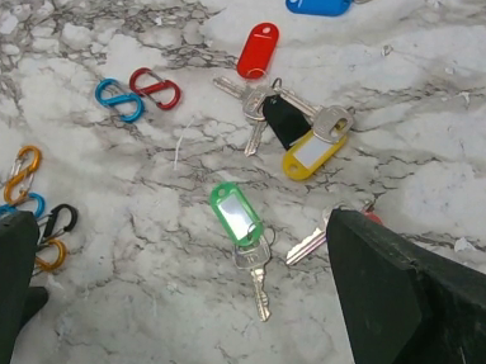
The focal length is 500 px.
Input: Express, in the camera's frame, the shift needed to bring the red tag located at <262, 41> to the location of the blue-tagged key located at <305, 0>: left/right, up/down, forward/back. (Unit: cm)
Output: right: 3.2cm, up: 3.0cm, back: 0.0cm
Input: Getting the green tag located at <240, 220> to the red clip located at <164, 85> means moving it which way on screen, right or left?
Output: left
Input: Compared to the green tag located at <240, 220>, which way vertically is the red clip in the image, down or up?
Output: up
